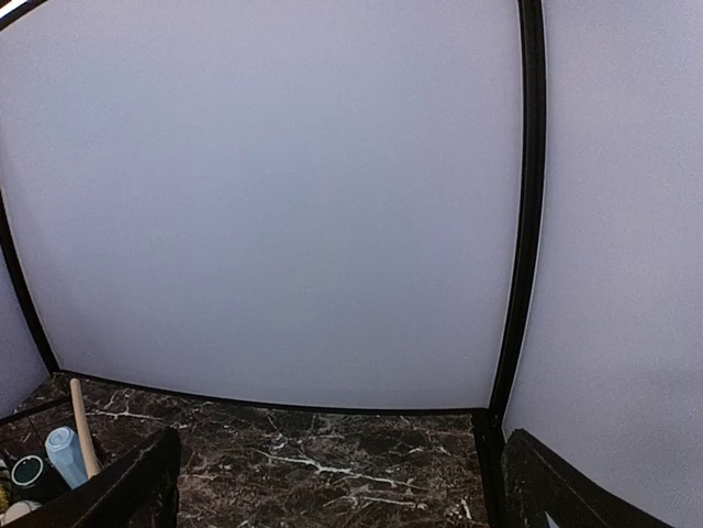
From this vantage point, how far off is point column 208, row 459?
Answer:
0.614 m
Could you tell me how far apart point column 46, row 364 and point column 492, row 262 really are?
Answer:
1.199 m
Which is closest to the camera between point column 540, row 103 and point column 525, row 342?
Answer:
point column 540, row 103
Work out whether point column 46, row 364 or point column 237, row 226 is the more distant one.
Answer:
point column 46, row 364
